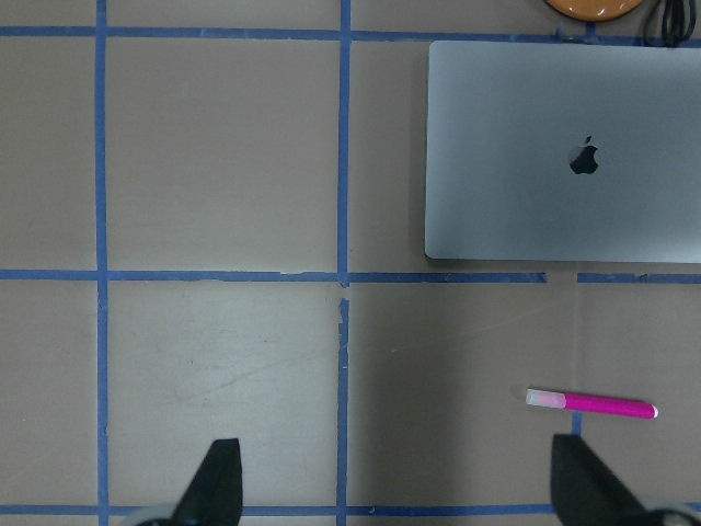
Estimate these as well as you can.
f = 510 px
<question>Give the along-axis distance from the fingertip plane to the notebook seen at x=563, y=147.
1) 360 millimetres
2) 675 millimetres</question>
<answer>1)</answer>
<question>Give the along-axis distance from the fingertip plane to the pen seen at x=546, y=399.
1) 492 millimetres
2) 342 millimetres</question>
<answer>2)</answer>
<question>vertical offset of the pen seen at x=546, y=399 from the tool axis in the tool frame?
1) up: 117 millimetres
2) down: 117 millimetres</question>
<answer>2)</answer>
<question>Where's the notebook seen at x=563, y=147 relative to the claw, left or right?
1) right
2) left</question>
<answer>1)</answer>
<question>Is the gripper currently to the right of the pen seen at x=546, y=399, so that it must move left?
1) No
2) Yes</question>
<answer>1)</answer>
